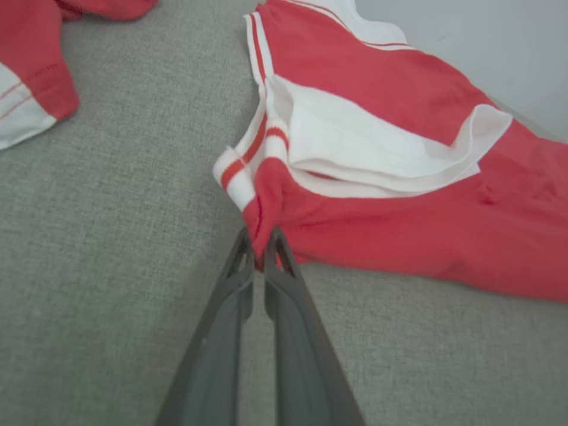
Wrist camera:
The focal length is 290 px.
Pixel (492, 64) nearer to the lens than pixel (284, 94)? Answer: no
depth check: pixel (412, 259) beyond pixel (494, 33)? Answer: no
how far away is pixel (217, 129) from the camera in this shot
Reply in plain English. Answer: It's about 14 cm away.
